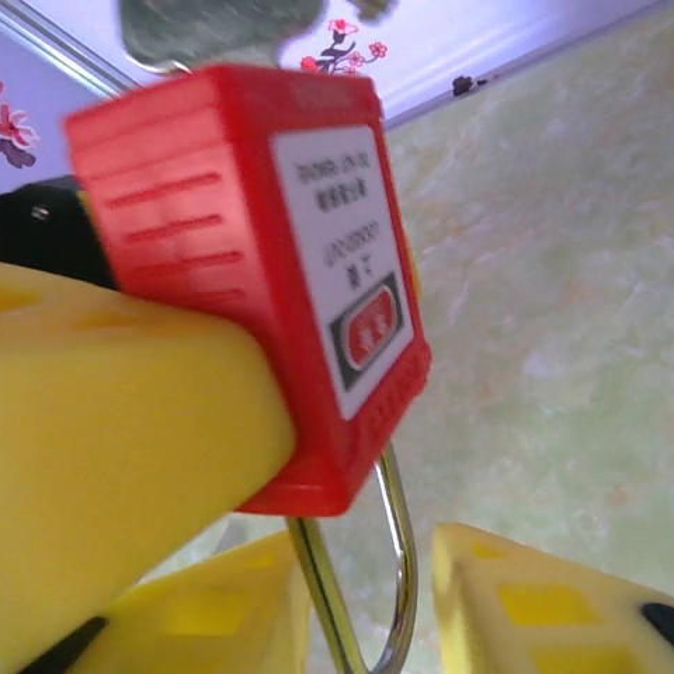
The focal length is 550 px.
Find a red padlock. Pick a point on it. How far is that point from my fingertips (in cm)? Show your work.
Where the fingertips would meet: at (370, 552), depth: about 9.3 cm
Red padlock: at (236, 181), depth: about 4.7 cm
Forward = object depth - fingertip depth = 4.7 - 9.3 = -4.6 cm
Right of the fingertips: about -1.2 cm
Down from the fingertips: about -5.0 cm
Distance = sqrt(forward^2 + right^2 + down^2) = sqrt((-4.6)^2 + (-1.2)^2 + (-5.0)^2) = 6.9 cm
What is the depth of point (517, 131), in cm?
50.2
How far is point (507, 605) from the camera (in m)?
0.072
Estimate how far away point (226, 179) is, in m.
0.047
